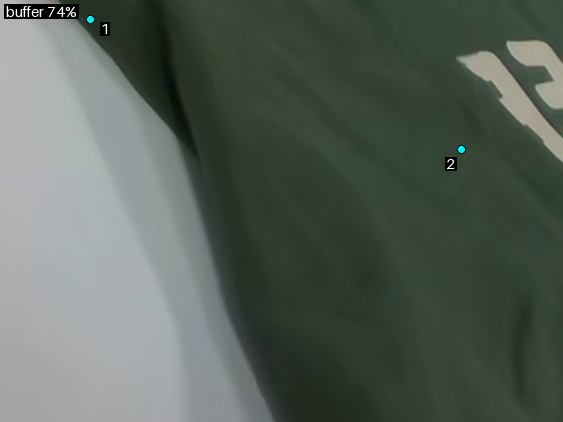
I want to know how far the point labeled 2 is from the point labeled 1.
Around 122 mm.
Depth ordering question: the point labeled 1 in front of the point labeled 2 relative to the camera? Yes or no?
Yes.
